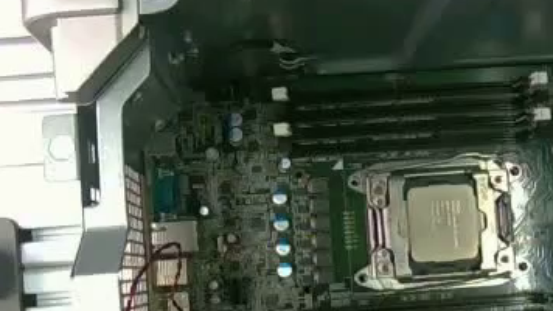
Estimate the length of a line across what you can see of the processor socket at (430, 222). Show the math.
Physical size ≈ 8.4 cm
Edge pixels: (368, 226), (512, 218)
Apparent size = √((512 - 368)² + (226 - 218)²) = 144 px
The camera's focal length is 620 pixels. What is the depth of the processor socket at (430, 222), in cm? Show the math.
Depth = focal length · physical size / apparent size = 620 · 8.4 / 144 = 36.2 cm
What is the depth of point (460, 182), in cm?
35.5
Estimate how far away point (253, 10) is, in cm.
25.5
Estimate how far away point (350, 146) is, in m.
0.36
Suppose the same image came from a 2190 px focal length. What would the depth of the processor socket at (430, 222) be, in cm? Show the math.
Depth = focal length · physical size / apparent size = 2190 · 8.4 / 144 = 127.8 cm
